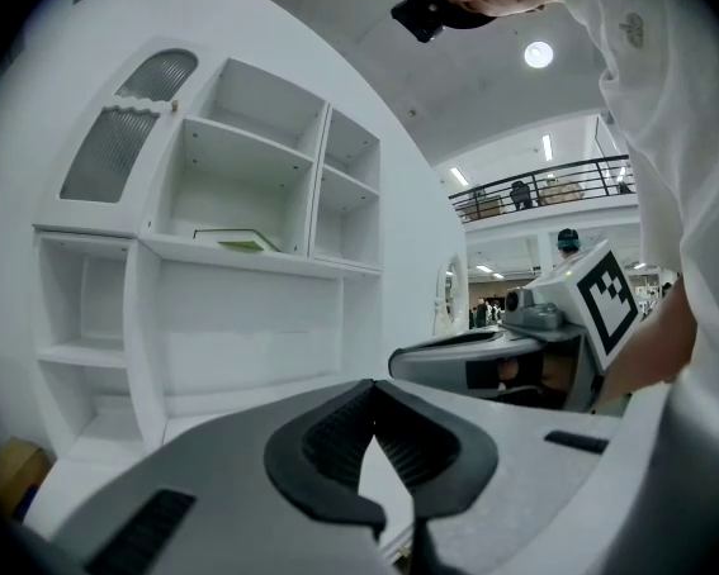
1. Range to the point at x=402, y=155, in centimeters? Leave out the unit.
128.9
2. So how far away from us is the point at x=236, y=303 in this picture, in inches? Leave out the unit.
23.6
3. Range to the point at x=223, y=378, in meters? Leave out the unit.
0.545
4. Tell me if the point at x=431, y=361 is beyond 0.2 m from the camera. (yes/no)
no
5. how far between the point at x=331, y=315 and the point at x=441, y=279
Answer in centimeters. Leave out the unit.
101.5
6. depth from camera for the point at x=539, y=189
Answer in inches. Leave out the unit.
99.3
